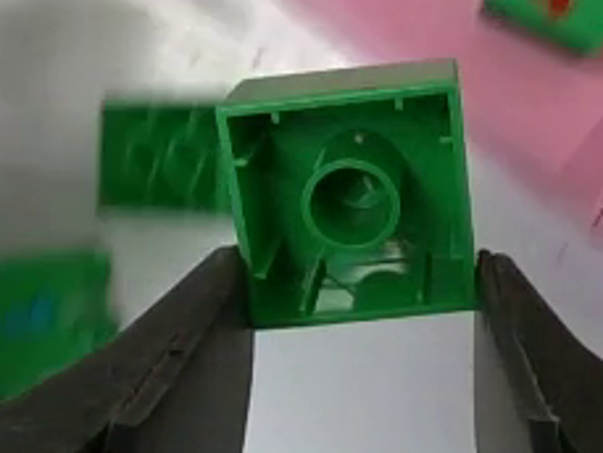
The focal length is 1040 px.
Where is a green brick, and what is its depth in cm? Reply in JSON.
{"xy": [346, 159], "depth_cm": 13.8}
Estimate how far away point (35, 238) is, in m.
0.282
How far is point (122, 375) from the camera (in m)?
0.096
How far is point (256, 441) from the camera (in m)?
0.280
